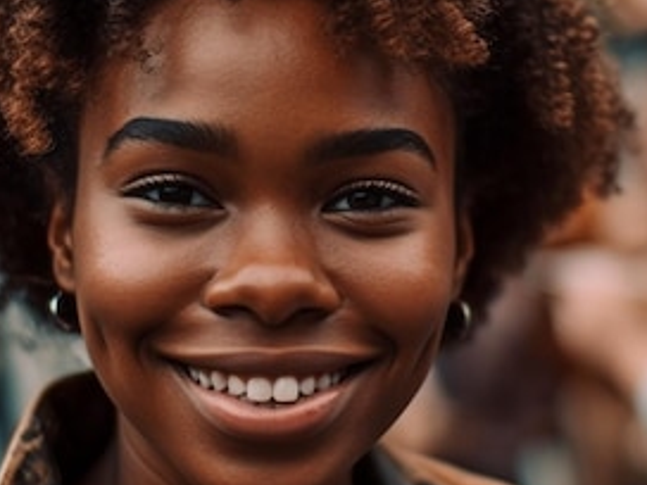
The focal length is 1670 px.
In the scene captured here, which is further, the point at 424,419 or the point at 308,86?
the point at 424,419

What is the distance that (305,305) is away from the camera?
4.84ft

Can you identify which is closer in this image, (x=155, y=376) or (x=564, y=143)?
(x=155, y=376)

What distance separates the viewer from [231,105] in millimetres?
1462

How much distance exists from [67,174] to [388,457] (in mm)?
575

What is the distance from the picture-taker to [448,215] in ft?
5.31

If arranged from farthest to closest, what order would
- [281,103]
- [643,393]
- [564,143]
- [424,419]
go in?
[424,419] > [643,393] > [564,143] > [281,103]

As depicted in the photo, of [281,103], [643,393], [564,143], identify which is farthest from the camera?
[643,393]

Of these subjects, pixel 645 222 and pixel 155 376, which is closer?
pixel 155 376

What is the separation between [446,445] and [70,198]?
132 inches

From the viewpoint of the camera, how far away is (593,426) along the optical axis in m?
5.07

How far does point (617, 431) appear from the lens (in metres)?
4.99

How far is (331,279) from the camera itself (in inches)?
59.2

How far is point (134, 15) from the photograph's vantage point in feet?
5.01

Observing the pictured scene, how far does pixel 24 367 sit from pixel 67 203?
367cm

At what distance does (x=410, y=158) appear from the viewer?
5.08ft

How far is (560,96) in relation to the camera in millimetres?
1789

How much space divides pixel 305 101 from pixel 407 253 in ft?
0.59

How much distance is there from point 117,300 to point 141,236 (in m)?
0.06

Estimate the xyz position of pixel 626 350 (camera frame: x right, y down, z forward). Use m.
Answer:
(0.78, 0.28, 4.28)

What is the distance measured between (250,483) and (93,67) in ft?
1.35

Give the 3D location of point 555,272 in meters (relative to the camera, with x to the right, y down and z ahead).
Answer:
(0.68, 0.09, 4.87)

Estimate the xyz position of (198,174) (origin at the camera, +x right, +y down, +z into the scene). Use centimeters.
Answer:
(-11, -6, 148)
